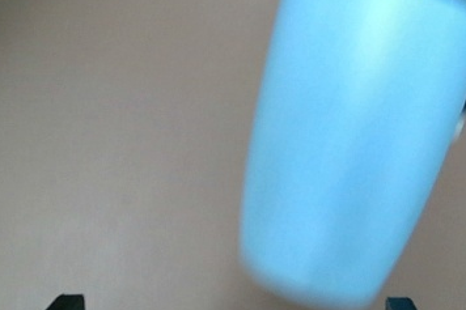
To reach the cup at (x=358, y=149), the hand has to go right.
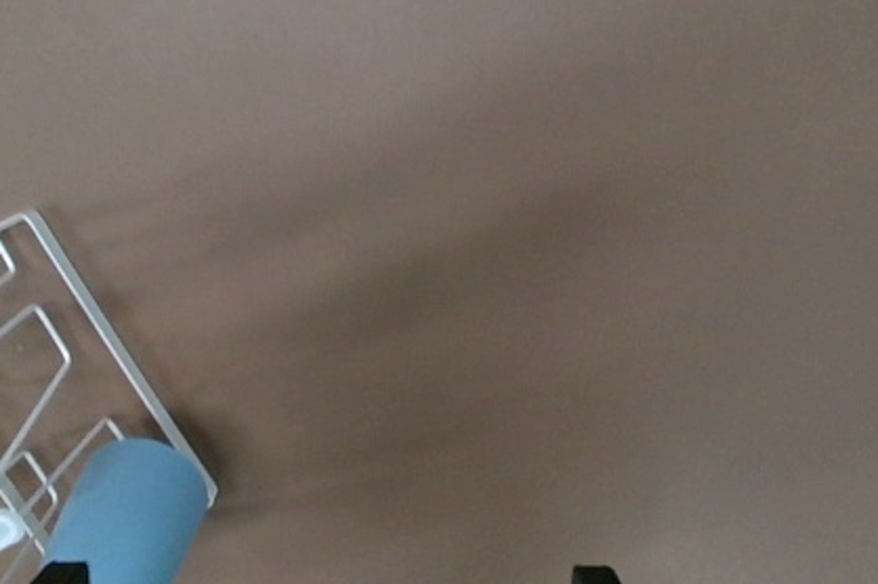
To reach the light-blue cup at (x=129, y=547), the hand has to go left.
